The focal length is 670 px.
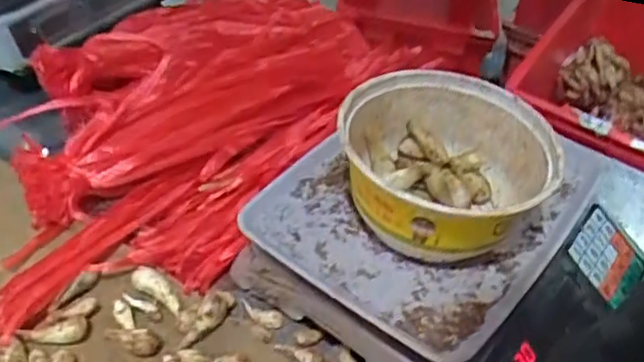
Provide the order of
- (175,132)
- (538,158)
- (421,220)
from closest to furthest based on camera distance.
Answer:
(421,220), (538,158), (175,132)

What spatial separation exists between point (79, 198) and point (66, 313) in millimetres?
137

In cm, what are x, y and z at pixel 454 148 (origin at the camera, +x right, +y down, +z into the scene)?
(11.8, -2.9, 59.1)

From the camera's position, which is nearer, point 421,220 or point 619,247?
point 421,220

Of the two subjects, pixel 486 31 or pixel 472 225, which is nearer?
pixel 472 225

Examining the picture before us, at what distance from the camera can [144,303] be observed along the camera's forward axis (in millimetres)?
578

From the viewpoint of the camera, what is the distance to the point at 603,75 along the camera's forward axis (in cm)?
116.3

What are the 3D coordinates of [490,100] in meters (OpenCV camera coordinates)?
(0.143, -0.068, 0.567)

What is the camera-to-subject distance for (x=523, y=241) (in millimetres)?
553

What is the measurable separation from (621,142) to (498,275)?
0.48 metres

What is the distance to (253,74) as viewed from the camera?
72.9 cm

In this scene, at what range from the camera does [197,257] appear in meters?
0.60

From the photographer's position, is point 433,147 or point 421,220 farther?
point 433,147

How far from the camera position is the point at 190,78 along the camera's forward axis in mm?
680

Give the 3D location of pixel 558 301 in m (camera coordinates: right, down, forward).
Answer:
(0.200, 0.102, 0.563)

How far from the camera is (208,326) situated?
22.12 inches

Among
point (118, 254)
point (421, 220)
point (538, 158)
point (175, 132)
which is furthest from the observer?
point (175, 132)

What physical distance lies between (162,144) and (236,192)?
0.294 feet

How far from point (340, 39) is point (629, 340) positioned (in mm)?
566

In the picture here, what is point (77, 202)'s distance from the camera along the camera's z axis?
0.66 m

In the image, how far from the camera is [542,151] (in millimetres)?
520

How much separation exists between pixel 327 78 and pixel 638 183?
37.5cm

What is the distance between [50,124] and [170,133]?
186mm
